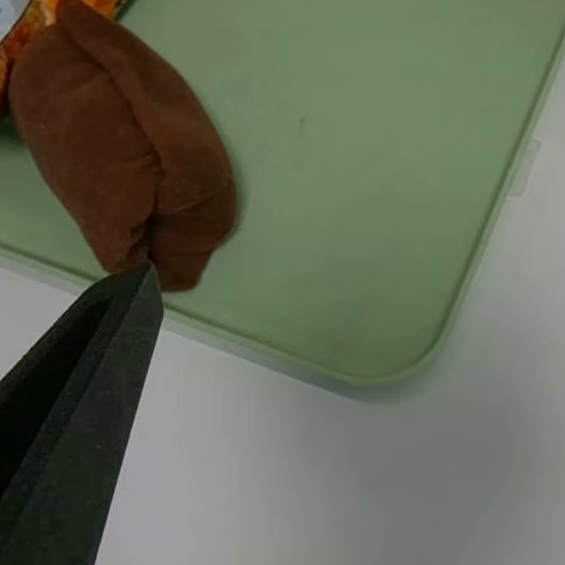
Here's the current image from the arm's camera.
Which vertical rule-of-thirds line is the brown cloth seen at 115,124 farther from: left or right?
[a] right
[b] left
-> a
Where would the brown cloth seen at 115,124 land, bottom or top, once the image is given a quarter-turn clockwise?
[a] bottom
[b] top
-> b
